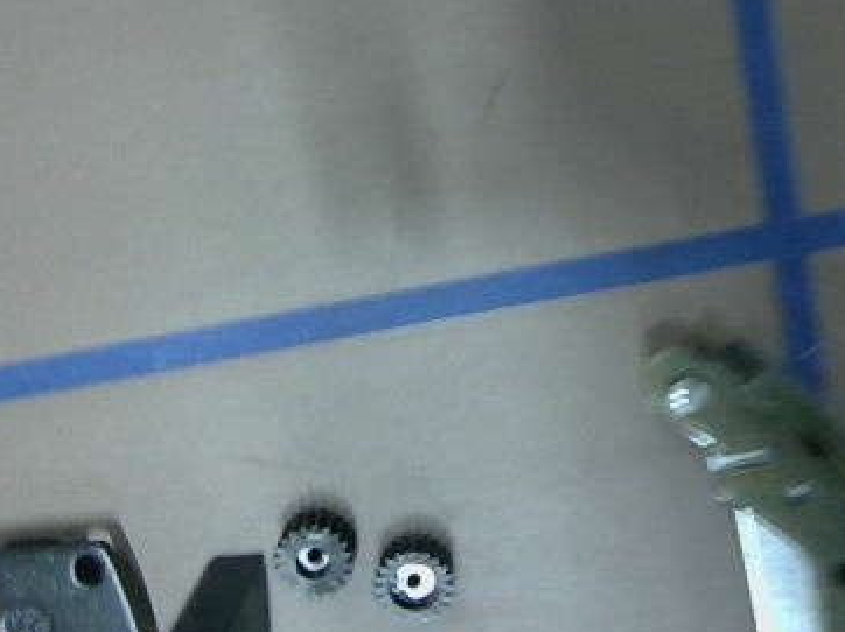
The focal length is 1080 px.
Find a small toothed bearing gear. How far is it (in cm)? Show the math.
Location: (318, 546)
Edge pixels: (298, 589), (336, 514)
Span in pixels = sqrt((336 - 298)^2 + (589 - 514)^2) = 84 px
Physical span: about 2.3 cm
Depth = focal length * physical span / span in pixels = 1080 * 2.3 / 84 = 29.6 cm
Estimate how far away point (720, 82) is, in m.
0.28
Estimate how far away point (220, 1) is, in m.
0.27
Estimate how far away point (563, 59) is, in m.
0.28
